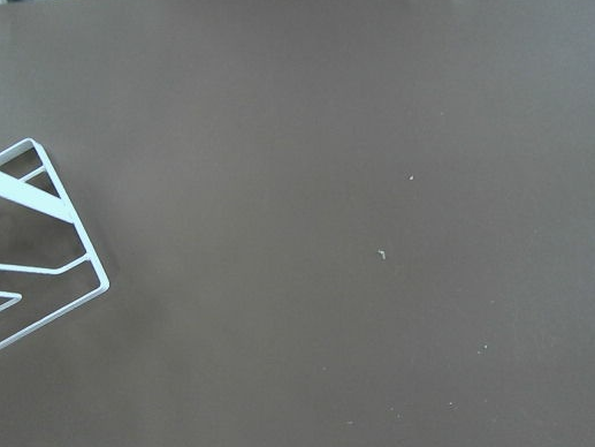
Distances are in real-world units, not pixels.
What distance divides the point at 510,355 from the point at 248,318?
0.646 feet

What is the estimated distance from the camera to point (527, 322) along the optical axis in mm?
403

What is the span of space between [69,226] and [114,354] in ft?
0.341

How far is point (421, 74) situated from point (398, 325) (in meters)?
0.201

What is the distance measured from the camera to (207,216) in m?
0.416

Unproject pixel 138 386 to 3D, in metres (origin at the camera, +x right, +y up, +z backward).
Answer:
(-0.117, -0.120, -0.397)

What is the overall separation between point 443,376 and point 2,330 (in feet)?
1.085

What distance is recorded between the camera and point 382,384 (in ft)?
1.302

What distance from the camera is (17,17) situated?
1.442 ft

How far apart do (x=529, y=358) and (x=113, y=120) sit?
0.369 m

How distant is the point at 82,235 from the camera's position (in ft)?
1.321

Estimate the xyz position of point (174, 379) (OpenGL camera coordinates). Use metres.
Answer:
(-0.091, -0.115, -0.398)

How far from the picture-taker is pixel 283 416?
0.394 m

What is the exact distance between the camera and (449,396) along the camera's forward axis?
396 mm

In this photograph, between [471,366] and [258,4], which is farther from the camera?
[258,4]

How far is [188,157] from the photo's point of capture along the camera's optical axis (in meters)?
0.423

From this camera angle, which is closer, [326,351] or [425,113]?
[326,351]

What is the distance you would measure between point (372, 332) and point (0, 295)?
0.873ft

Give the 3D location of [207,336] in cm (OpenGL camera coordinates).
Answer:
(-6.7, -8.5, -40.2)

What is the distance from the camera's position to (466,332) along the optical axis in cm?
40.2

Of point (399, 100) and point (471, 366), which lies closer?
point (471, 366)
